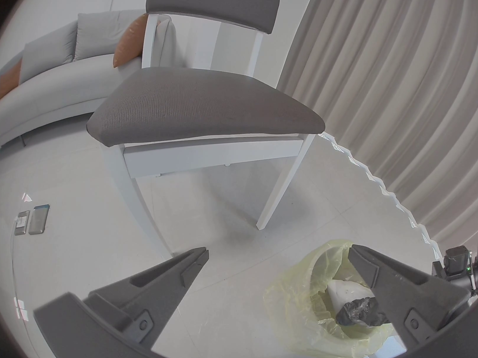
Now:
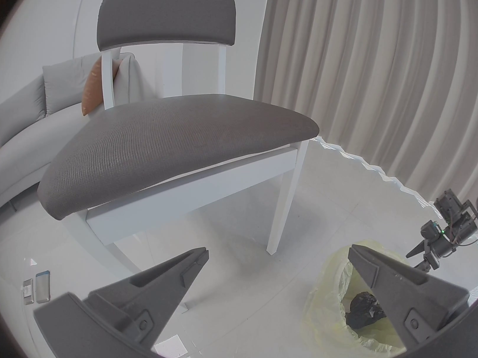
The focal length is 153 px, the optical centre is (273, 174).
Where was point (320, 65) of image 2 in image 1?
[350, 68]
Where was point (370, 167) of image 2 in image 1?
[372, 178]
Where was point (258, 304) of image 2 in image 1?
[237, 269]
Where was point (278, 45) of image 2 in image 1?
[314, 38]
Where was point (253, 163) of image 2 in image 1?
[264, 142]
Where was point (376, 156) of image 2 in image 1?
[381, 169]
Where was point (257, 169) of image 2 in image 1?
[266, 148]
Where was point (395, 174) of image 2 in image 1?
[394, 190]
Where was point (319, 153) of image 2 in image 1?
[327, 152]
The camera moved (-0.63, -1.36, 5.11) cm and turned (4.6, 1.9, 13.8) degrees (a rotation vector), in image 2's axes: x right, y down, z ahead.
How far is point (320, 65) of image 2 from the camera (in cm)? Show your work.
In image 1: (350, 68)
Lens distortion: too large to triangulate
Depth by eye ~ 125.6 cm
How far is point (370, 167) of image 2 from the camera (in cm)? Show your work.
In image 1: (372, 178)
Lens distortion: too large to triangulate
Depth by eye ~ 121.7 cm
